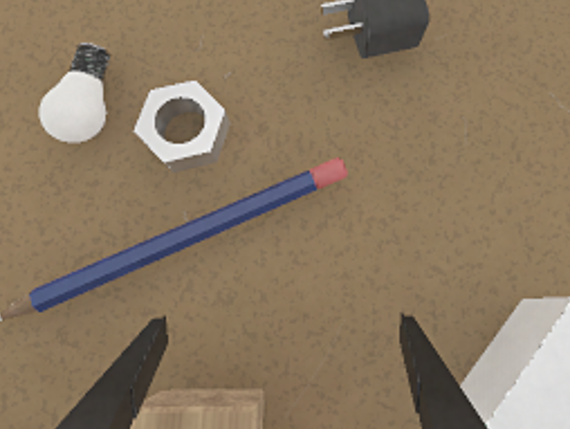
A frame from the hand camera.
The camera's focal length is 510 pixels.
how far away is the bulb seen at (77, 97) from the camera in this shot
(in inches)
Approx. 8.2 in

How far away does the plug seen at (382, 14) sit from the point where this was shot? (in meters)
Approx. 0.202 m

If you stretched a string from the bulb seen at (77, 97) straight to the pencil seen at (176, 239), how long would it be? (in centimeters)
Approx. 6.8 cm

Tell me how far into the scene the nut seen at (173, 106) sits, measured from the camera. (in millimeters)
Approx. 220 mm

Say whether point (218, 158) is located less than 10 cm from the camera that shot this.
Nope

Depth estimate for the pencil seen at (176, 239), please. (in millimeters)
Approx. 211 mm

